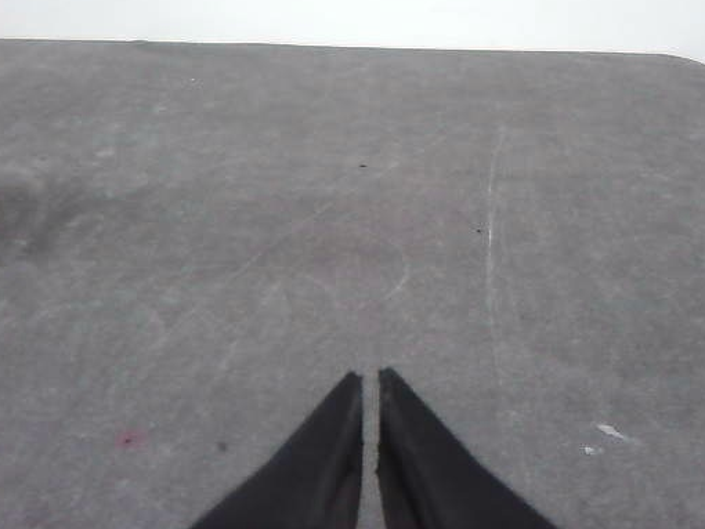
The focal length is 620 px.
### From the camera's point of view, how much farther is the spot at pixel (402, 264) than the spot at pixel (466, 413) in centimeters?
approximately 8.6 cm

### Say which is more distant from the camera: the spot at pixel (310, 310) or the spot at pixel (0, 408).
the spot at pixel (310, 310)

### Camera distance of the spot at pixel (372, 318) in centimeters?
approximately 31.3 cm

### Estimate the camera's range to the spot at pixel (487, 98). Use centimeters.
approximately 56.6 cm

